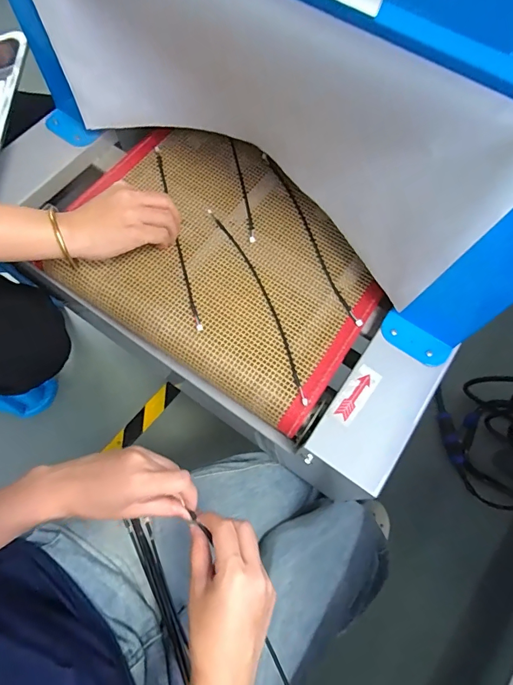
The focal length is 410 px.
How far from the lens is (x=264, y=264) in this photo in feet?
1.666

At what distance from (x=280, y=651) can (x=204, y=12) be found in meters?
0.613

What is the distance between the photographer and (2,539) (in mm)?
332

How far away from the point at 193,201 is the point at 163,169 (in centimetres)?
7.4

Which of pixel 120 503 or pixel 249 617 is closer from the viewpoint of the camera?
pixel 249 617

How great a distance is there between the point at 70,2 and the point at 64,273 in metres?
0.274

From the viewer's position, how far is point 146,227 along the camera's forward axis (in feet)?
1.488

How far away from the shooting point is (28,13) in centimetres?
46.5

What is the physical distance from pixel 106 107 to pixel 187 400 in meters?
0.668

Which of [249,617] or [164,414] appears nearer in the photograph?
[249,617]

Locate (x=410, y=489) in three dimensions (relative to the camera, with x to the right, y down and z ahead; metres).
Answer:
(0.396, 0.377, 1.051)

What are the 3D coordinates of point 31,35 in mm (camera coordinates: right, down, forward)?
(-270, -367, 491)

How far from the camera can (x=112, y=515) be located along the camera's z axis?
0.337 meters

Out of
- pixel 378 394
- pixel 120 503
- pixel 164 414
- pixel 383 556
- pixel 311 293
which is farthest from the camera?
pixel 164 414

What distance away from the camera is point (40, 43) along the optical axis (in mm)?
485

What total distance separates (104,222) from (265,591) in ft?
1.234

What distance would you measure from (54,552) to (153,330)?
0.255m

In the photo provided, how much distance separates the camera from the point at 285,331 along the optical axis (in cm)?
47.4

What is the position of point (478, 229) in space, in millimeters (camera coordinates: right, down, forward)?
(173, -88, 319)

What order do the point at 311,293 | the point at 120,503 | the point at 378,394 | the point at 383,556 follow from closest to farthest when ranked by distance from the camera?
the point at 120,503 → the point at 378,394 → the point at 311,293 → the point at 383,556

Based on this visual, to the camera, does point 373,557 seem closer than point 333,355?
No

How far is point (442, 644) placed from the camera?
88.1 cm

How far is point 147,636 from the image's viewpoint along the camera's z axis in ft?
1.375
